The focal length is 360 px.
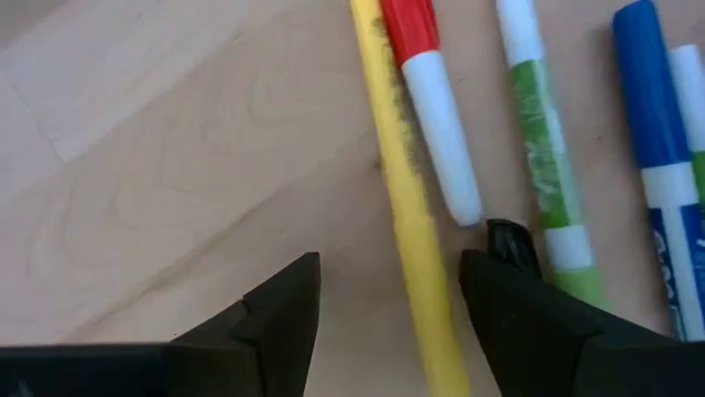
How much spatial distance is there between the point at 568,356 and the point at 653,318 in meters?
0.07

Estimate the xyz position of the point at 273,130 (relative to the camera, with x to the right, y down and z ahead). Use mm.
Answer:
(-25, -21, 108)

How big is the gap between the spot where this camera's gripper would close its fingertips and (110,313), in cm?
8.8

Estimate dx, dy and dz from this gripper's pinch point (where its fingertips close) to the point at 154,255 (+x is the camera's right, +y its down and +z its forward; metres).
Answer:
(-0.072, -0.003, 0.000)

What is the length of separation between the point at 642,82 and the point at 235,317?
11.4 centimetres

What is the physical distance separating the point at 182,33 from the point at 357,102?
2.30 inches

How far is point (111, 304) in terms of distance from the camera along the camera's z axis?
0.11 m

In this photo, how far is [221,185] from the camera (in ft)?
0.36

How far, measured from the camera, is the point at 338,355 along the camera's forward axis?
107 mm

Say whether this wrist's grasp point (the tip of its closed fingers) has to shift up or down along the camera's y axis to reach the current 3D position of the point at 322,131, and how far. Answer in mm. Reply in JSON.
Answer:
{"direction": "up", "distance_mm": 40}

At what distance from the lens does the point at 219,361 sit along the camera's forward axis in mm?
46

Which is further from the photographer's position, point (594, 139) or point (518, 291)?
point (594, 139)

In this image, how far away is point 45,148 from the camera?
0.366ft

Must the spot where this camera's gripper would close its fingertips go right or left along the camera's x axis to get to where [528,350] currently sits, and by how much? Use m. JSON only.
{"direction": "right", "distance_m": 0.025}

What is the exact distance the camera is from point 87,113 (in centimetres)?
11.1

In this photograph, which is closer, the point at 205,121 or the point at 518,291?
the point at 518,291

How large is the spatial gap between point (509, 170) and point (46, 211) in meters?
0.14

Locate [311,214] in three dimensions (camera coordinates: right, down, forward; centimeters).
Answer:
(-1.3, 0.4, 10.7)

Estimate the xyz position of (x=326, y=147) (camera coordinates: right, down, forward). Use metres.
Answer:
(-0.009, -0.016, 0.107)

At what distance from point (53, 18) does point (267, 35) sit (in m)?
0.07

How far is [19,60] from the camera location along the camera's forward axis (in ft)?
0.37

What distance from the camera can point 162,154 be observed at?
109mm

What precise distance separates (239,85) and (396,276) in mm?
74

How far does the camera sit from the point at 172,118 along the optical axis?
109mm
